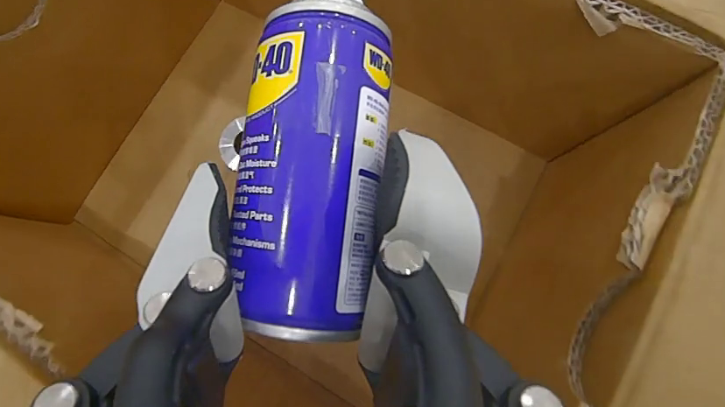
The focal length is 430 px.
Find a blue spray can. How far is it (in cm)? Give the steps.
Position in the image: (316, 123)
Edge pixels: (240, 146), (384, 161)
Span in the image = √((384 - 240)² + (161 - 146)²) = 145 px
Physical span ≈ 3.9 cm
Depth = focal length · physical span / span in the image = 430 · 3.9 / 145 = 11.6 cm
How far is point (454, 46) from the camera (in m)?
0.24
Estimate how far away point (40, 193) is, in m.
0.27
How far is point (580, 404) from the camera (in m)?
0.14
